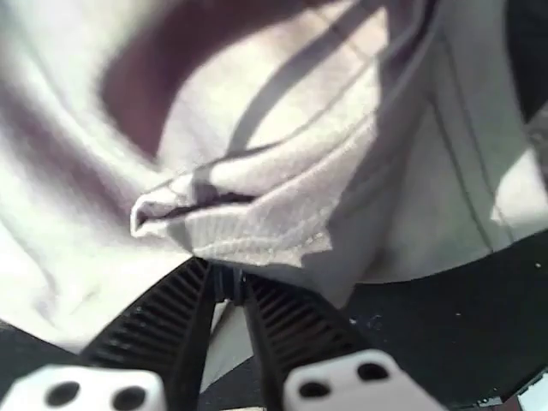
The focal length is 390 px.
- What's the distance from my viewpoint to the spot at (116, 367), in millimeters? Format: JSON
- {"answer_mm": 79}
- From the camera, how far is the spot at (512, 335), in millimeters? Format: JSON
- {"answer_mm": 167}
- What distance separates the spot at (505, 312) from the camera, in millimeters? Format: JSON
- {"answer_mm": 157}
